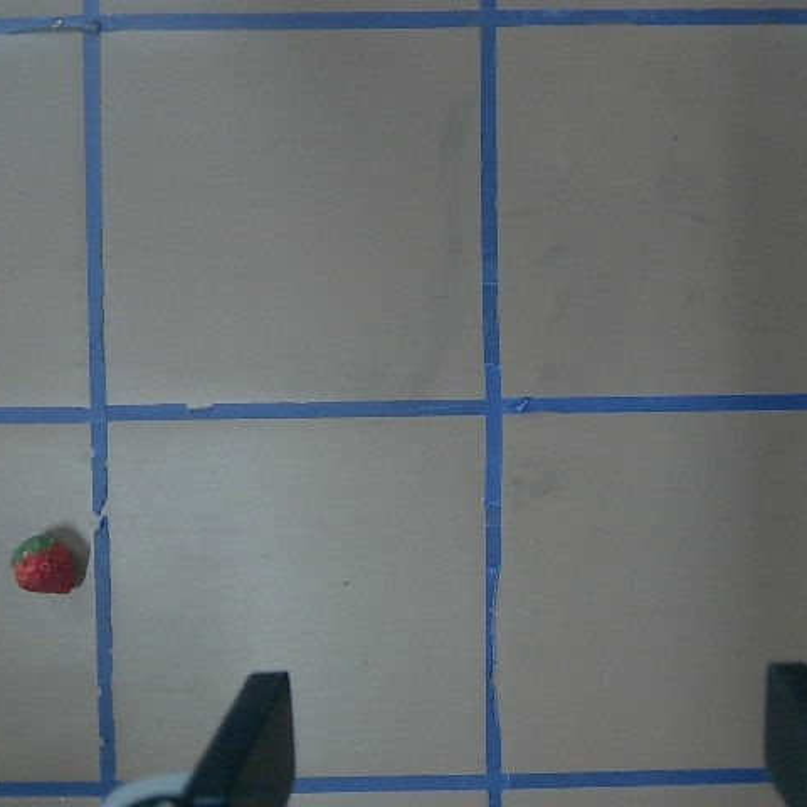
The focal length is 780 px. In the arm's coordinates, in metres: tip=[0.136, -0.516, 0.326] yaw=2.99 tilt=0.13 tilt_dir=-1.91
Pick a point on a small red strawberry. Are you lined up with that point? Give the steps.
Small red strawberry: pixel (46, 567)
Spot straight below the gripper: (478, 512)
Error right in the picture ≈ -0.258 m
Error up in the picture ≈ -0.023 m
Picture right, in the arm's axes = (cos(yaw), sin(yaw)) = (cos(2.99), sin(2.99)) = (-0.989, 0.151)
Picture up, in the arm's axes = (-sin(yaw), cos(yaw)) = (-0.151, -0.989)
Move = error right * picture right + error up * picture up = -0.258 * (-0.989, 0.151) + (-0.023) * (-0.151, -0.989) = (0.259, -0.016) m
New position = tip + move = (0.136, -0.516) + (0.259, -0.016) = (0.395, -0.532) m
Distance to move = sqrt(0.259^2 + (-0.016)^2) = 0.259 m
Lined up (within 0.02 m)? 0.259 >= 0.02, so no
